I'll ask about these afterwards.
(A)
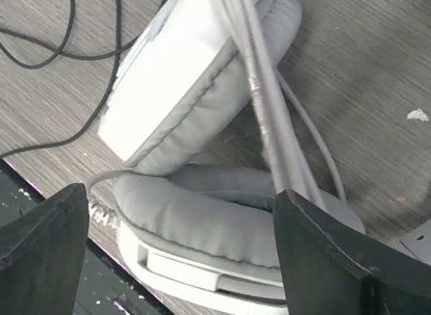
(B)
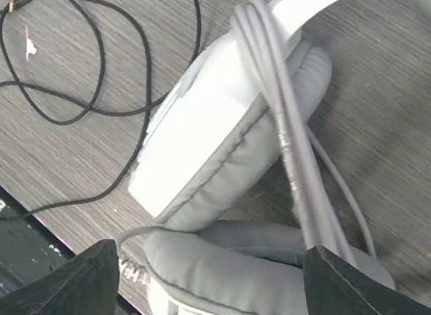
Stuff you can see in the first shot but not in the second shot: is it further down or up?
Down

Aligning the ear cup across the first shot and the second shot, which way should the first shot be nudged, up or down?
Down

